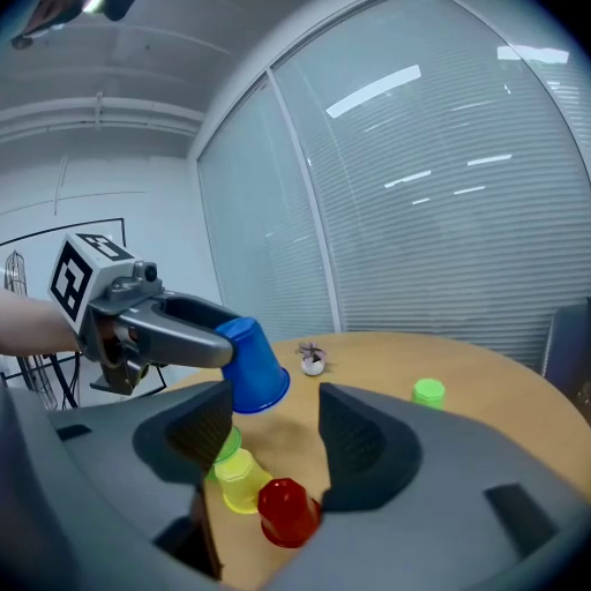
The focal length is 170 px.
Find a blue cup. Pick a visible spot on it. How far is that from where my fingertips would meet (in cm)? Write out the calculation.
Where the fingertips would meet: pixel (264, 377), depth ≈ 10.7 cm
Blue cup: pixel (259, 380), depth ≈ 13.1 cm
Ahead = object depth − fingertip depth = 13.1 − 10.7 = 2.4 cm
Right of the fingertips ≈ -0.6 cm
Down from the fingertips ≈ 1.5 cm
Distance = √(ahead² + right² + down²) = √(2.4² + (-0.6)² + 1.5²) = 2.9 cm
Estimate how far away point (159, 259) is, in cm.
139.7
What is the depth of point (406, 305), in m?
0.551
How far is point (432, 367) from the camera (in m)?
0.321
